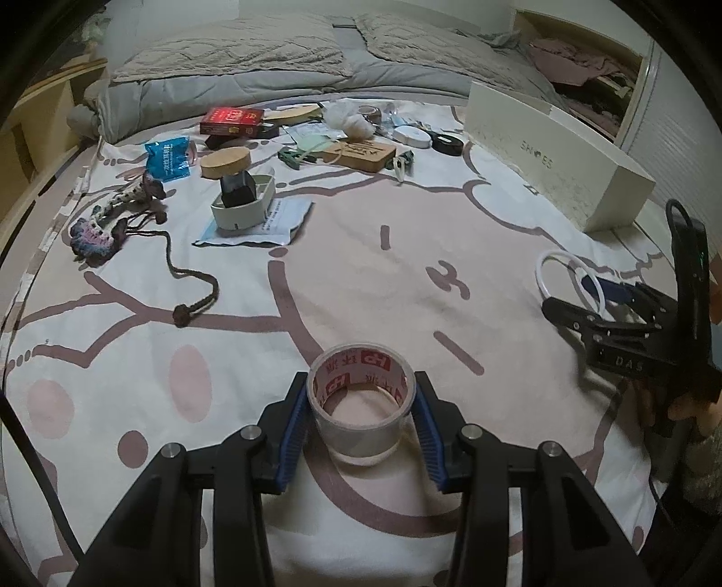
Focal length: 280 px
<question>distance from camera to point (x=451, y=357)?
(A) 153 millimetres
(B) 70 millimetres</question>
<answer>A</answer>
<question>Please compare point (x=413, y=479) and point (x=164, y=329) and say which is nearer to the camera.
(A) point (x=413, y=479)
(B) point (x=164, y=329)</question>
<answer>A</answer>
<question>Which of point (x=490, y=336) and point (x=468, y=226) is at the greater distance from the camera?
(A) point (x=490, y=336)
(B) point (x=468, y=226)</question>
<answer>B</answer>
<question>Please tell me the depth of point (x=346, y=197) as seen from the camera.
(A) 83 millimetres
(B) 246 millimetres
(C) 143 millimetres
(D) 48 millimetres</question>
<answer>B</answer>
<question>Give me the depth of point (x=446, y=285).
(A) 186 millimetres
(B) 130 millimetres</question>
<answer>A</answer>
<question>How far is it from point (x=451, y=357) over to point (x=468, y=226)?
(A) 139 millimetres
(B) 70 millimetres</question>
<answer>A</answer>
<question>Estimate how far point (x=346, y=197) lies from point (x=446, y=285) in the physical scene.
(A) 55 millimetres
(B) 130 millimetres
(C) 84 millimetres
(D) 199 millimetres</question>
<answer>B</answer>
